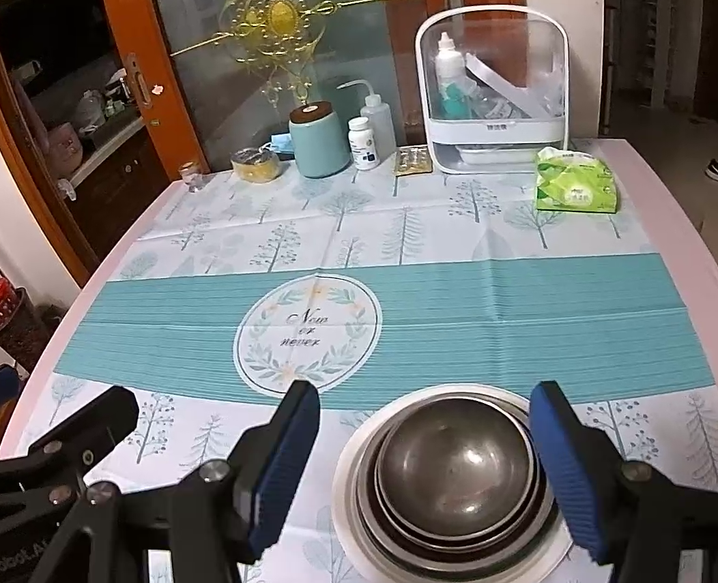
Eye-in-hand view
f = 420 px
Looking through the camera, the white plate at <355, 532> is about 326mm away.
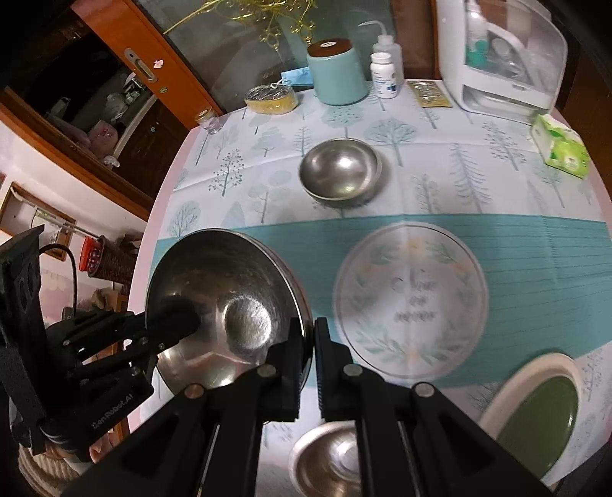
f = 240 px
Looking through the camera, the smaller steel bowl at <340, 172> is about 311mm away.
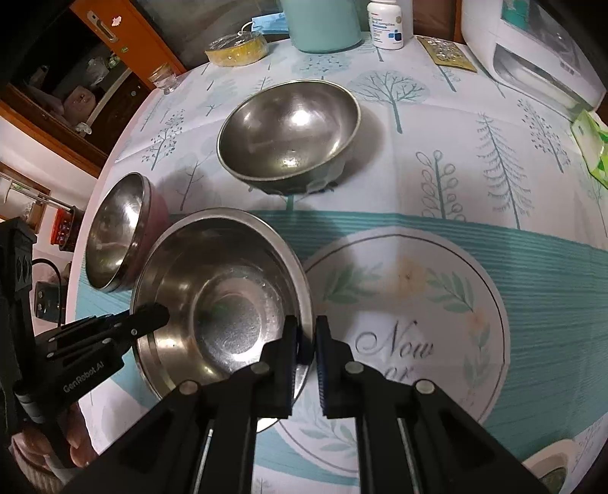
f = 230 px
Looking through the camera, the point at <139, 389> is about 189mm away.
